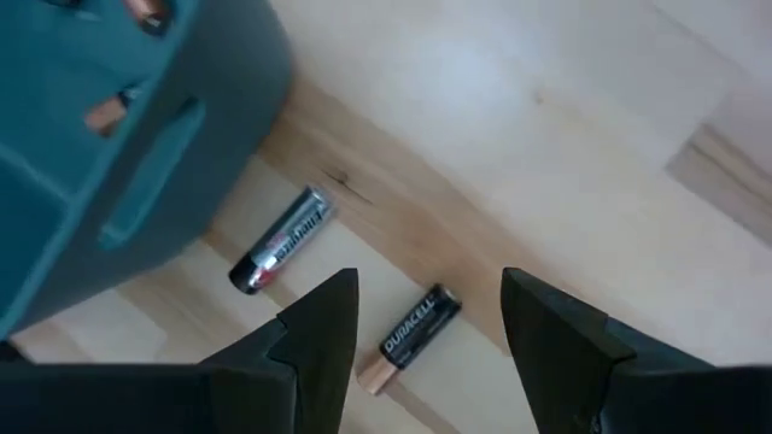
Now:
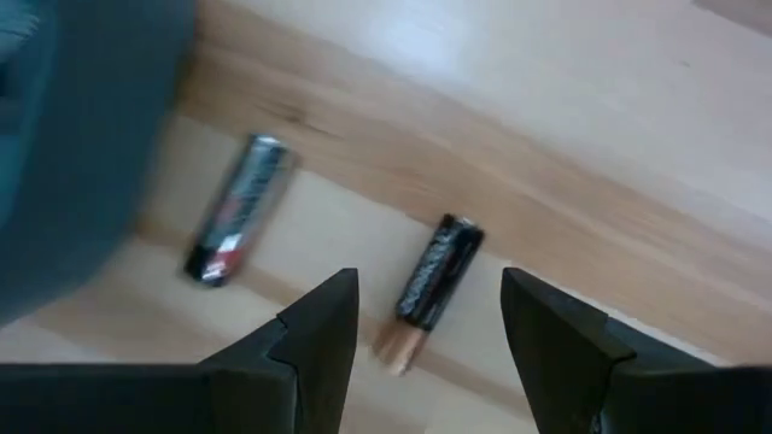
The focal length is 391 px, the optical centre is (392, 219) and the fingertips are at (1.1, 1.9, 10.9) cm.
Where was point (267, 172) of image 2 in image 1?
[313, 218]
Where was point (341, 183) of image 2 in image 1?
[364, 239]
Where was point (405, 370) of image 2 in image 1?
[377, 393]
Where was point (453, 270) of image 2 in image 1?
[430, 329]
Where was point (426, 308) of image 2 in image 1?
[402, 352]
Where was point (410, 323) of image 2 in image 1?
[389, 360]
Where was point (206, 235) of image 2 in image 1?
[255, 254]
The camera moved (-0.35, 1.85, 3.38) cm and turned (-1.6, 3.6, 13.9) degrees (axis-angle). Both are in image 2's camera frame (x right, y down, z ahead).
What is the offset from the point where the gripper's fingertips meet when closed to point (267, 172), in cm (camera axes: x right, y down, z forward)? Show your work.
In image 1: (313, 218)
Lens distortion: small
Corrected for the turn = (313, 218) rotated by (1.6, -3.6, -13.9) degrees = (288, 229)
Disparity in y = 229 − 172 = 57 px
Pixels from centre = 229 − 219 = 10 px
Depth = (focal length × move down − pixels from centre × move ahead) ÷ disparity = (391 × 1.85 − 10 × 3.38) ÷ 57 = (723.35 − 33.8) ÷ 57 = 689.55 ÷ 57 = 12.1 cm
Right of the camera = (x − centre x) × depth ÷ focal length = (267 − 392) × 12.1 ÷ 391 = -3.9 cm
Down from the camera = (y − centre y) × depth ÷ focal length = (172 − 219) × 12.1 ÷ 391 = -1.5 cm
Offset = (right, down, depth) − fingertips = (-3.9, -1.5, 12.1) − (1.1, 1.9, 10.9) = (-5.0, -3.4, 1.2) cm
Would the fingertips close on that exact spot? no
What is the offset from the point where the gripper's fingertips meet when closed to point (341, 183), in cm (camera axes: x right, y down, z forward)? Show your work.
In image 1: (364, 239)
Lens distortion: small
Corrected for the turn = (364, 239) rotated by (1.6, -3.6, -13.9) degrees = (344, 237)
Disparity in y = 237 − 183 = 54 px
Pixels from centre = 237 − 219 = 18 px
Depth = (focal length × move down − pixels from centre × move ahead) ÷ disparity = (391 × 1.85 − 18 × 3.38) ÷ 54 = (723.35 − 60.84) ÷ 54 = 662.51 ÷ 54 = 12.3 cm
Right of the camera = (x − centre x) × depth ÷ focal length = (341 − 392) × 12.3 ÷ 391 = -1.6 cm
Down from the camera = (y − centre y) × depth ÷ focal length = (183 − 219) × 12.3 ÷ 391 = -1.1 cm
Offset = (right, down, depth) − fingertips = (-1.6, -1.1, 12.3) − (1.1, 1.9, 10.9) = (-2.7, -3.0, 1.4) cm
Would the fingertips close on that exact spot? no
